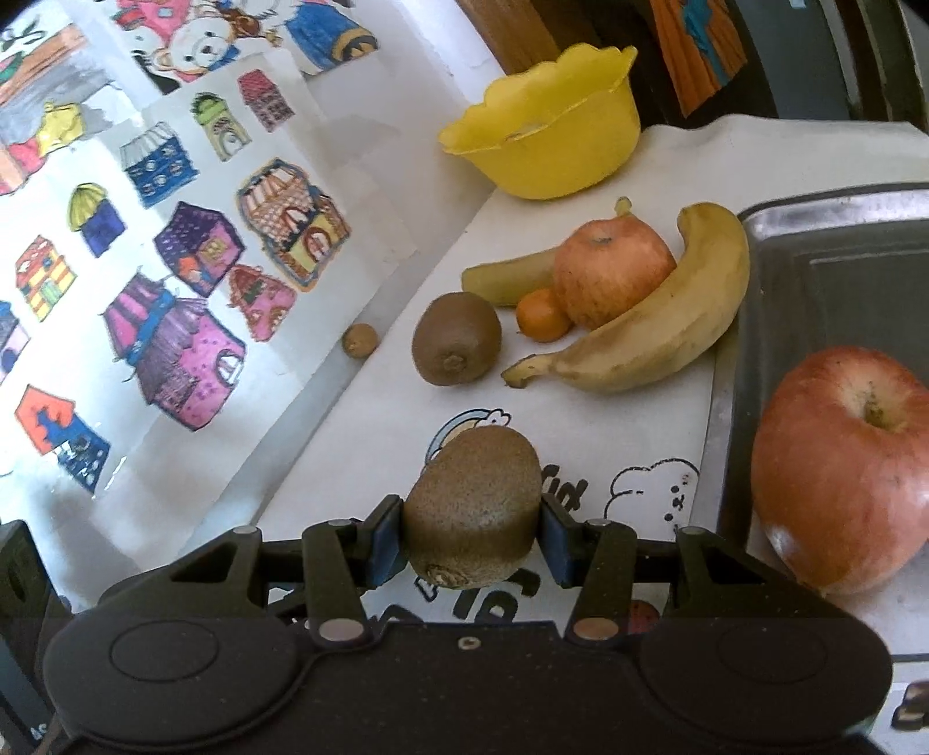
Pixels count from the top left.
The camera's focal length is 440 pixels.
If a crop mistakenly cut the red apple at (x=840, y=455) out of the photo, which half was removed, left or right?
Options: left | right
right
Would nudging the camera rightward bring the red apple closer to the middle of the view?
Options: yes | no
yes
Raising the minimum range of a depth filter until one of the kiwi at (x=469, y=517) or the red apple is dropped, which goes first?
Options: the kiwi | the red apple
the red apple
